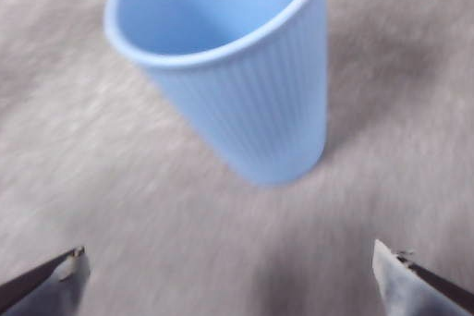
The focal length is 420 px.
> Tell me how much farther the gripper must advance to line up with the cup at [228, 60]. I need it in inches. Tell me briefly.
Something like 0.8 inches.
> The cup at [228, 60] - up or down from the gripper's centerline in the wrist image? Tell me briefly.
Direction: up.
